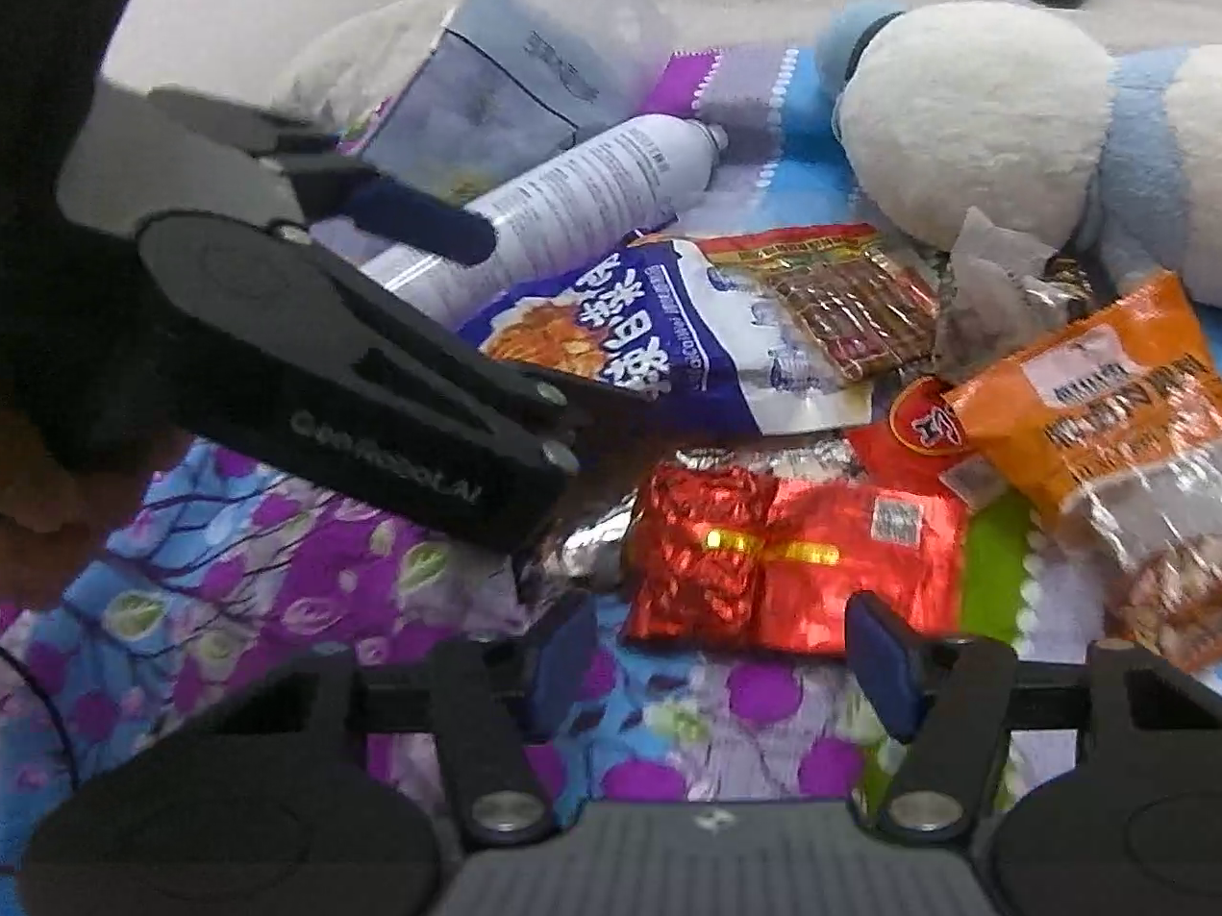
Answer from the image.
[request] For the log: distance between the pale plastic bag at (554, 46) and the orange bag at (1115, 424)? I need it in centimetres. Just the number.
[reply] 29.6
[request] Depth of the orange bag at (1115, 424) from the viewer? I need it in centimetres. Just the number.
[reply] 18.7
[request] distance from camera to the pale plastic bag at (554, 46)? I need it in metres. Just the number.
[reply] 0.306
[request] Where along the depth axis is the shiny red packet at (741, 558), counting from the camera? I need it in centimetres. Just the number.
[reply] 19.8
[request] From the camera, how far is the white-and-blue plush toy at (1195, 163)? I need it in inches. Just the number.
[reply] 8.2
